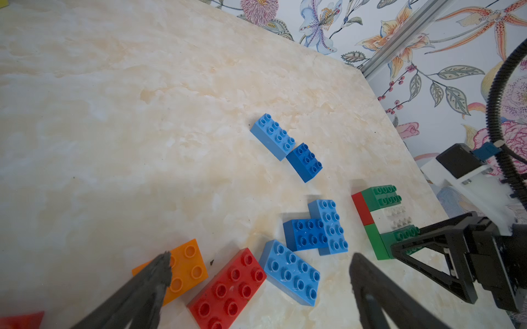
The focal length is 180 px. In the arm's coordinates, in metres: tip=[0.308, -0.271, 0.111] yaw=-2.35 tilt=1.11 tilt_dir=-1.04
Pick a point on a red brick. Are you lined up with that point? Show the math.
Red brick: pixel (228, 287)
Where the gripper would land if lowered vertically: (215, 274)
Gap right in the picture ≈ 0.011 m
Gap up in the picture ≈ -0.008 m
Picture right, in the arm's axes = (cos(yaw), sin(yaw)) = (cos(-2.35), sin(-2.35)) = (-0.703, -0.711)
Picture up, in the arm's axes = (-sin(yaw), cos(yaw)) = (0.711, -0.703)
Move = gap right · picture right + gap up · picture up = 0.011 · (-0.703, -0.711) + (-0.008) · (0.711, -0.703) = (-0.013, -0.002) m
Target = tip + move = (0.308, -0.271) + (-0.013, -0.002) = (0.295, -0.273) m
Distance to move = √((-0.013)² + (-0.002)²) = 0.013 m
Lined up (within 0.02 m)? 0.013 < 0.02, so yes
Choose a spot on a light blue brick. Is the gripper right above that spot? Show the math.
Light blue brick: pixel (291, 273)
Where the gripper would land if lowered vertically: (215, 274)
Gap right in the picture ≈ 0.072 m
Gap up in the picture ≈ 0.002 m
Picture right, in the arm's axes = (cos(yaw), sin(yaw)) = (cos(-2.35), sin(-2.35)) = (-0.703, -0.711)
Picture up, in the arm's axes = (-sin(yaw), cos(yaw)) = (0.711, -0.703)
Move = gap right · picture right + gap up · picture up = 0.072 · (-0.703, -0.711) + 0.002 · (0.711, -0.703) = (-0.049, -0.053) m
Target = tip + move = (0.308, -0.271) + (-0.049, -0.053) = (0.259, -0.324) m
Distance to move = √((-0.049)² + (-0.053)²) = 0.072 m
Lined up (within 0.02 m)? 0.072 ≥ 0.02, so no
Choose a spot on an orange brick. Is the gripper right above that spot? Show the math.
Orange brick: pixel (187, 270)
Where the gripper would land if lowered vertically: (215, 274)
Gap right in the picture ≈ -0.025 m
Gap up in the picture ≈ 0.002 m
Picture right, in the arm's axes = (cos(yaw), sin(yaw)) = (cos(-2.35), sin(-2.35)) = (-0.703, -0.711)
Picture up, in the arm's axes = (-sin(yaw), cos(yaw)) = (0.711, -0.703)
Move = gap right · picture right + gap up · picture up = -0.025 · (-0.703, -0.711) + 0.002 · (0.711, -0.703) = (0.019, 0.016) m
Target = tip + move = (0.308, -0.271) + (0.019, 0.016) = (0.327, -0.255) m
Distance to move = √(0.019² + 0.016²) = 0.025 m
Lined up (within 0.02 m)? 0.025 ≥ 0.02, so no
